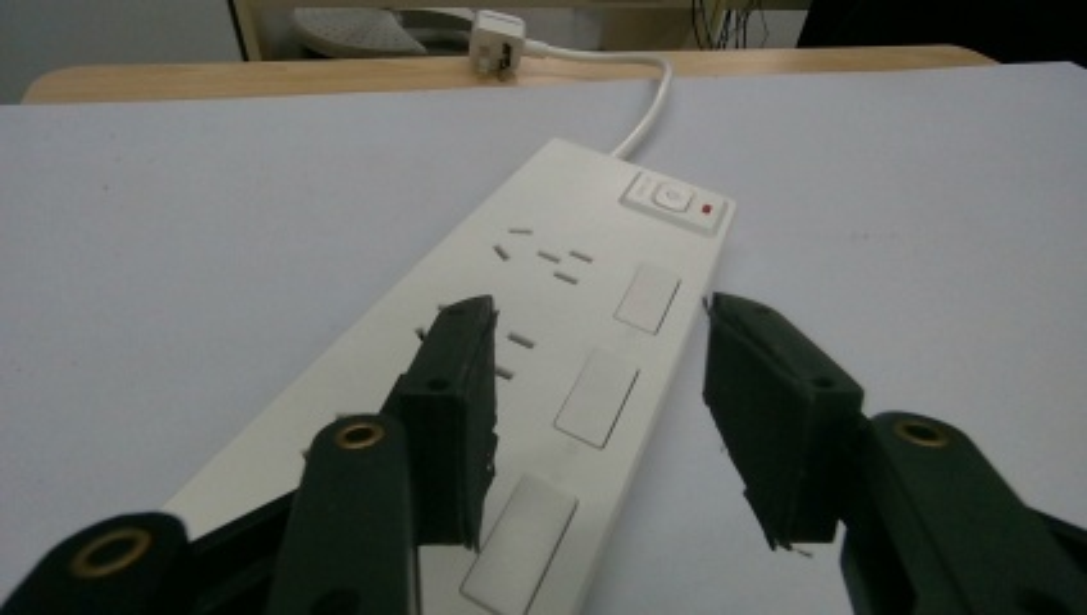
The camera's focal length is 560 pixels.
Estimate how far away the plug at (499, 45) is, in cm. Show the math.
Real size ≈ 3.6 cm
Opposite edges: (470, 38), (522, 51)
Size in the image = √((522 − 470)² + (51 − 38)²) = 54 px
Distance = focal length × real size / size in the image = 560 × 3.6 / 54 = 37.3 cm
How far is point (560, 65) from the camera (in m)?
0.387
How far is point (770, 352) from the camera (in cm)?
8.1
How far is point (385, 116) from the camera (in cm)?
28.9
